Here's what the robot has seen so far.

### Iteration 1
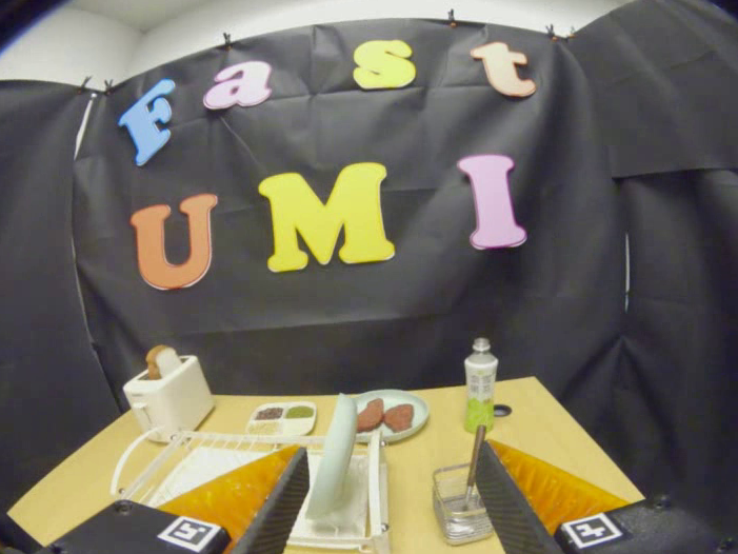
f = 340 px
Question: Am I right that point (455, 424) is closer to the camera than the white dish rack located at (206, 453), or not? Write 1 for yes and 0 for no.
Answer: 0


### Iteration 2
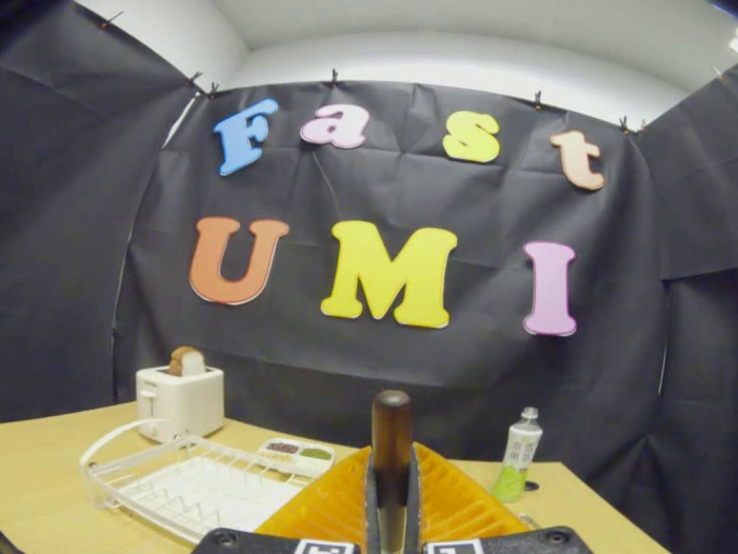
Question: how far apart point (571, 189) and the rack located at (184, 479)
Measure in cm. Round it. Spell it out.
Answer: One hundred twenty-seven centimetres

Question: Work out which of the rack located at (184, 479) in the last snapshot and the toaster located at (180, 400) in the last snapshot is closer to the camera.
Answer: The rack

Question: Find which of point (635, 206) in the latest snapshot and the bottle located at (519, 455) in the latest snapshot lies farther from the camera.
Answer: Point (635, 206) in the latest snapshot

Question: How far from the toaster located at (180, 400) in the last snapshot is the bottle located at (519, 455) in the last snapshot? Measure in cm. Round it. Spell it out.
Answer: Sixty-three centimetres

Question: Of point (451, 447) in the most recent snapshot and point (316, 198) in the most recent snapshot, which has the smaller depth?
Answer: Point (451, 447) in the most recent snapshot

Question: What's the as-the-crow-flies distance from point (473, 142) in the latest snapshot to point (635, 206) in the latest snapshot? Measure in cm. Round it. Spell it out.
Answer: Sixty-one centimetres

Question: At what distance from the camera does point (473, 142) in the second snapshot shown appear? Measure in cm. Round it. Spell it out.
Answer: Ninety-eight centimetres

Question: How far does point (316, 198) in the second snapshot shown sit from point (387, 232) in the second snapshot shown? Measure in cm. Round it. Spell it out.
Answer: Twenty-four centimetres

